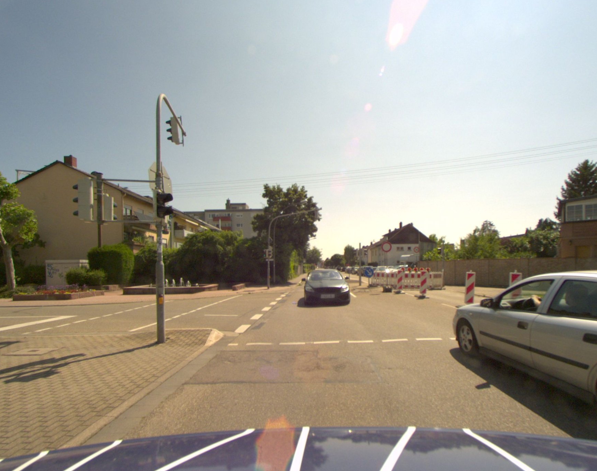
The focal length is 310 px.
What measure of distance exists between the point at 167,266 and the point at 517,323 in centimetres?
2873

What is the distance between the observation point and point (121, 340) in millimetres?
7584

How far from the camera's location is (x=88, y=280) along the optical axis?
25.4 m

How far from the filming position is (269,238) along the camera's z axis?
2933cm

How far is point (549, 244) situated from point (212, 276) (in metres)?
40.2

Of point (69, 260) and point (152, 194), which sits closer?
point (152, 194)

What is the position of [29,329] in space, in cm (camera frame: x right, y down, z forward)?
(-818, 288, 943)

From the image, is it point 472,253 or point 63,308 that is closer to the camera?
point 63,308

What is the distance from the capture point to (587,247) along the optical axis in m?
20.1

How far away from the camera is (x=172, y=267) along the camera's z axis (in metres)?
28.7

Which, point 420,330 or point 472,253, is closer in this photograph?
point 420,330

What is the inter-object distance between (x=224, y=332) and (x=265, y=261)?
20463 millimetres

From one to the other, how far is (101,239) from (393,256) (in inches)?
2081

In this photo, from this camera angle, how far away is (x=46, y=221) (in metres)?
31.7

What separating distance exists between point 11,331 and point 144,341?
18.1ft

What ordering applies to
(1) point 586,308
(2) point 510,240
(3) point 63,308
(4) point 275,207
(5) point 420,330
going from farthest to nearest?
(2) point 510,240, (4) point 275,207, (3) point 63,308, (5) point 420,330, (1) point 586,308

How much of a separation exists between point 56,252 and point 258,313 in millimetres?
29776

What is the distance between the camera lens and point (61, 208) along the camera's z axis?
3179 cm

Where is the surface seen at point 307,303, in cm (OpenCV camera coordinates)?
(38, 299, 1342)

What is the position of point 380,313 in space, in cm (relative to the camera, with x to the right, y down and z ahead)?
(283, 268, 1040)

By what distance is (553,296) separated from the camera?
328 centimetres

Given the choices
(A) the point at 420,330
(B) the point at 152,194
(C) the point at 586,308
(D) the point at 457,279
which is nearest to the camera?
(C) the point at 586,308

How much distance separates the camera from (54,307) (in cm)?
1514
